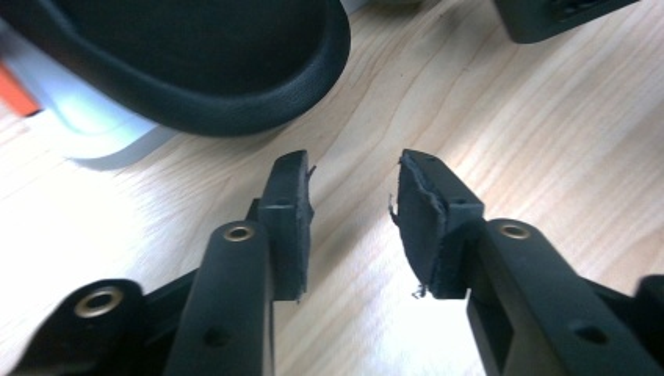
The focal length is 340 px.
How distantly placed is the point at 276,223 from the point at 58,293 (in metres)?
0.095

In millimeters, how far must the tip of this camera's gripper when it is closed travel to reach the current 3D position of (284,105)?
31

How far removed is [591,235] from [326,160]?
0.120 m

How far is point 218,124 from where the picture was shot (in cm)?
10.8

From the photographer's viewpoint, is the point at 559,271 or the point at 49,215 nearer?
the point at 559,271

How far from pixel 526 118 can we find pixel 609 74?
0.058 m

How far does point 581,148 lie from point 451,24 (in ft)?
0.285

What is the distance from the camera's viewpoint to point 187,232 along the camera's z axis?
0.420 feet

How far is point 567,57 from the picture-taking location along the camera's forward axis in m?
0.174

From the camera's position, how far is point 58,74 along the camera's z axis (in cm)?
13.0

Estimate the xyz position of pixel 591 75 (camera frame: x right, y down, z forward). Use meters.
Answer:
(0.132, -0.057, 0.172)

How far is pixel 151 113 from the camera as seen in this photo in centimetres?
10.6

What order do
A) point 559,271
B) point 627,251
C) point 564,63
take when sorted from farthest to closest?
point 564,63, point 627,251, point 559,271

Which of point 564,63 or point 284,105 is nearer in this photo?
point 284,105

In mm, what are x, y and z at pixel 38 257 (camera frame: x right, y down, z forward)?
(-105, 25, 120)

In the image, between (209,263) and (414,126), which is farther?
(414,126)

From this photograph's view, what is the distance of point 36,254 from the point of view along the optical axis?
12.0 centimetres

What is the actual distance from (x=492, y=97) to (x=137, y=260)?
0.168m

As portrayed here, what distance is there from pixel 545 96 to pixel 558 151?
29mm

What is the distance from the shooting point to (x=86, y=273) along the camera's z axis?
0.120 m

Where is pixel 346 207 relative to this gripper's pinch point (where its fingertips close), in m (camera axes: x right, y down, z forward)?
(0.001, 0.012, 0.030)

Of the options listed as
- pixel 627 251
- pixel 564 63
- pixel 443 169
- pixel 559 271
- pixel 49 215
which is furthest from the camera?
pixel 564 63

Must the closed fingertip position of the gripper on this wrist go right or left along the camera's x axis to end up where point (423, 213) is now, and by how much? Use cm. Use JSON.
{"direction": "right", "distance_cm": 1.9}

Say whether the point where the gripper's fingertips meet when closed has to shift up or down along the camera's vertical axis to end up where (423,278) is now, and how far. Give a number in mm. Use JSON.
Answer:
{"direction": "down", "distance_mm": 28}

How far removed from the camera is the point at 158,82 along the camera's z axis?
10.4cm

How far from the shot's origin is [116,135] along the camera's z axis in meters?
0.126

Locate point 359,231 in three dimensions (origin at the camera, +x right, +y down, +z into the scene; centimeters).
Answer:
(1.1, 1.7, 13.6)
